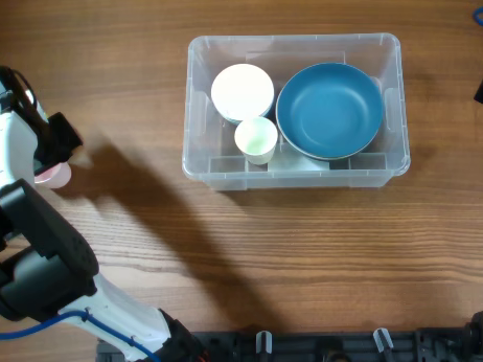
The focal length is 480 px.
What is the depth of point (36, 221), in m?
0.46
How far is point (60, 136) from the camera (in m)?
0.78
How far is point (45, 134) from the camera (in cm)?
70.6
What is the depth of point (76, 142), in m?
0.80
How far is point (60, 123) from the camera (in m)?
0.79
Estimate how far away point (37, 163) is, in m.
0.78
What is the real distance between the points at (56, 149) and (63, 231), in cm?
34.1
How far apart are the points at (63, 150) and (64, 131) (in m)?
0.03
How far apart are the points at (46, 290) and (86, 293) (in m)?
0.04
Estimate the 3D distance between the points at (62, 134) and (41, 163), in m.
0.06
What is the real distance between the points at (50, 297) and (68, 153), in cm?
37.3
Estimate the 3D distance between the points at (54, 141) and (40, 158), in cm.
3.9
